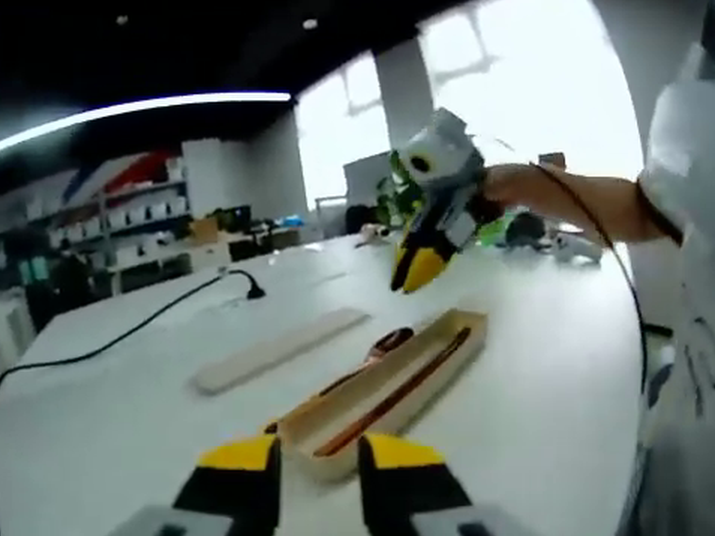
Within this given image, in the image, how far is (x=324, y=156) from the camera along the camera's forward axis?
3874mm

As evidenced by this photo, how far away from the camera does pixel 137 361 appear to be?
0.329 m

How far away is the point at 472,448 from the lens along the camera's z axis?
164mm

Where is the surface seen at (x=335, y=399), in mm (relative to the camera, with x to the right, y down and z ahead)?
(-15, 94, 212)

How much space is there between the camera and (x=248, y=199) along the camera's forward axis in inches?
198.01

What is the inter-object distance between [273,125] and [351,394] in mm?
5073

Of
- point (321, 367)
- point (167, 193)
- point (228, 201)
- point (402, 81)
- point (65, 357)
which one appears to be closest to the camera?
point (321, 367)

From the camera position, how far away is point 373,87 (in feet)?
9.923

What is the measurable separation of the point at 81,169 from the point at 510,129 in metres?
5.509

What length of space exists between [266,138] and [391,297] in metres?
5.021

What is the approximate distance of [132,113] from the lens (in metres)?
3.158

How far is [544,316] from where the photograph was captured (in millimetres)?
342

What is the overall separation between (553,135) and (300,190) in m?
3.406

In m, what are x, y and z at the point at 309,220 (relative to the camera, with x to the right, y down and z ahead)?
(-0.647, -0.652, 4.235)

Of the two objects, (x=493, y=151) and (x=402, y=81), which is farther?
(x=402, y=81)

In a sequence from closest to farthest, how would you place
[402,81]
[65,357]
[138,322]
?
[65,357] → [138,322] → [402,81]

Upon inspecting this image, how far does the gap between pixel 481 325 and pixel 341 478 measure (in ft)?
0.663

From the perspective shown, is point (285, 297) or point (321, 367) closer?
point (321, 367)

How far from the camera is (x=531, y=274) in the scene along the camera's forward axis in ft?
1.738

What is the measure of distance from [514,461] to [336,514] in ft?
0.357

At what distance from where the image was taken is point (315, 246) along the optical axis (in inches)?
48.07

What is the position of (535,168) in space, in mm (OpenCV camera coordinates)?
(216, -123, 320)

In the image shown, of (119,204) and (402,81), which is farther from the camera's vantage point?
(119,204)
